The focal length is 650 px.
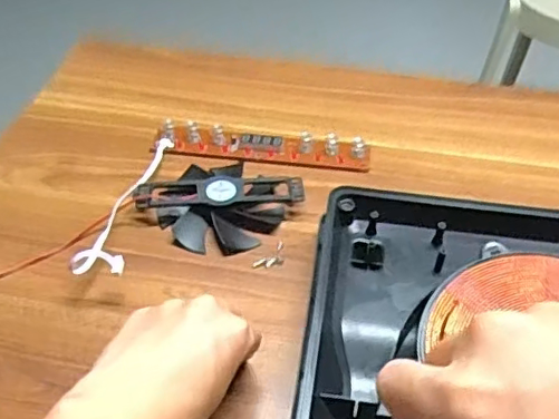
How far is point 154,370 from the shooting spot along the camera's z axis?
33.0cm

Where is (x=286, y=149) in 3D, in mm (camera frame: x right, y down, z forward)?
(6, -56, 614)

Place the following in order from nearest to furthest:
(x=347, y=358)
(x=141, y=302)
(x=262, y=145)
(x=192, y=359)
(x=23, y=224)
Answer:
(x=192, y=359) < (x=347, y=358) < (x=141, y=302) < (x=23, y=224) < (x=262, y=145)

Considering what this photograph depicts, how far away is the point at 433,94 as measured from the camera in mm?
701

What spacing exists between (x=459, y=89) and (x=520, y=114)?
0.237 ft

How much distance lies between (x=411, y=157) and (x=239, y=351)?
12.62 inches

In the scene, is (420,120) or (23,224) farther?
(420,120)

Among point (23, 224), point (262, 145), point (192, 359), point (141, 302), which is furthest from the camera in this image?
point (262, 145)

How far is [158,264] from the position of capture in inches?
20.25

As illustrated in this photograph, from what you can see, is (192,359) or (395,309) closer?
(192,359)

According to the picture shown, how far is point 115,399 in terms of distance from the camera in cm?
31.2

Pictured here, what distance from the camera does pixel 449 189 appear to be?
23.23 inches

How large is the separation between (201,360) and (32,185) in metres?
0.307

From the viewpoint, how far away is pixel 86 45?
2.483 feet

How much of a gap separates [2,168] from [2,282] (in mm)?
141

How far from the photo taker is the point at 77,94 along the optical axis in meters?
0.694

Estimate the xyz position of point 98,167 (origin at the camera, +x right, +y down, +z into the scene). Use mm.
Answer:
(-166, -38, 597)

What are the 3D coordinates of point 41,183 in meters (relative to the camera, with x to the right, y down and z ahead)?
(-0.211, -0.023, 0.578)

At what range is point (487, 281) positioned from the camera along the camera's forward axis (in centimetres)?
42.7

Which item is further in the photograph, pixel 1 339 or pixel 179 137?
pixel 179 137

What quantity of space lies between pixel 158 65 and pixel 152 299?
13.14 inches

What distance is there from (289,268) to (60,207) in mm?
205

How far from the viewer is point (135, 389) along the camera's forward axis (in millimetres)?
318
